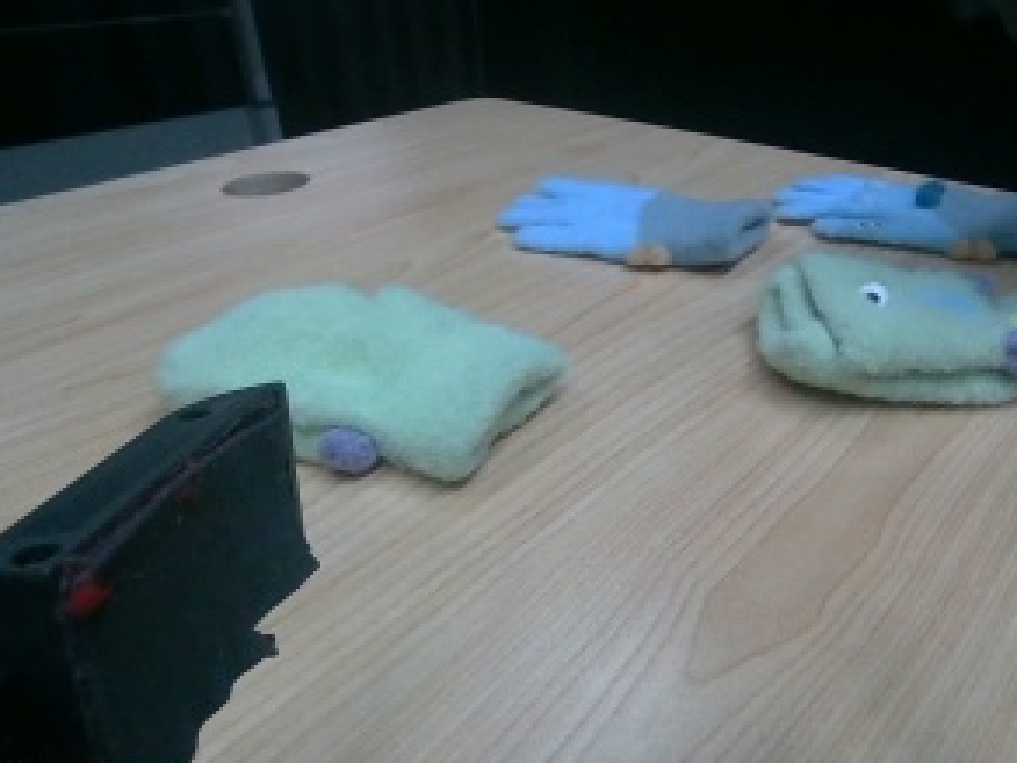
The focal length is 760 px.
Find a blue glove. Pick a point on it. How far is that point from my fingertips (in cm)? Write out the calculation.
Where the fingertips would meet: pixel (656, 441), depth ≈ 11.4 cm
Blue glove: pixel (635, 224), depth ≈ 34.7 cm
Forward = object depth - fingertip depth = 34.7 - 11.4 = 23.3 cm
Right of the fingertips ≈ 1.0 cm
Down from the fingertips ≈ -8.4 cm
Straight-line distance = √(forward² + right² + down²) = √(23.3² + 1.0² + (-8.4)²) = 24.8 cm
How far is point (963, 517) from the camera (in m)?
0.194
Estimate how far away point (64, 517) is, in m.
0.063
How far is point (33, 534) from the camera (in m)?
0.061
